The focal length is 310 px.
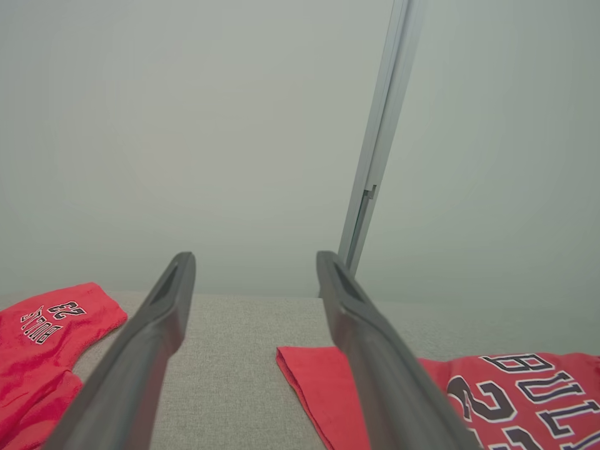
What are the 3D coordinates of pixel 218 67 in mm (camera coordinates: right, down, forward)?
(-154, -296, 570)

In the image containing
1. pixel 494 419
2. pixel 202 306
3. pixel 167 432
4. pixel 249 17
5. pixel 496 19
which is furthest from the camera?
pixel 496 19

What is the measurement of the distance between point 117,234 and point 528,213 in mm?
1010

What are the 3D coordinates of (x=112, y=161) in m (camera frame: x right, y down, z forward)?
(-0.376, -0.128, 0.575)

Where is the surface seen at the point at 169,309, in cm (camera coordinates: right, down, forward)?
(-3.4, 2.2, 7.5)

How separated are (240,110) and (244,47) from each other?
0.363ft

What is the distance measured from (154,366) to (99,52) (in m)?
0.65

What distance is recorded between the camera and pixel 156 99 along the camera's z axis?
1.838ft

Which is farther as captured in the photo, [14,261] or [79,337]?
[14,261]

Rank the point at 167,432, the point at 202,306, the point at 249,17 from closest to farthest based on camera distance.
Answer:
the point at 167,432, the point at 202,306, the point at 249,17

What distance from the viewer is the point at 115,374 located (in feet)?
0.19

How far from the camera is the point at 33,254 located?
593mm

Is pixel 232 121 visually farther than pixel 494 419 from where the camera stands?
Yes

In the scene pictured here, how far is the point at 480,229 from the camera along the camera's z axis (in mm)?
837

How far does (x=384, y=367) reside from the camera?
6.4 centimetres

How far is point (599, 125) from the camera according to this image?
2.627ft

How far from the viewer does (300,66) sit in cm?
60.6

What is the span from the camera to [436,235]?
0.82 metres

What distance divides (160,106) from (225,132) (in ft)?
0.43

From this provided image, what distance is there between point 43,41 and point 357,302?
705mm

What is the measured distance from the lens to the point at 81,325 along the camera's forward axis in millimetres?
305

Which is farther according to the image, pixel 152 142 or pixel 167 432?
pixel 152 142

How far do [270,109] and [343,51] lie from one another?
0.18 meters
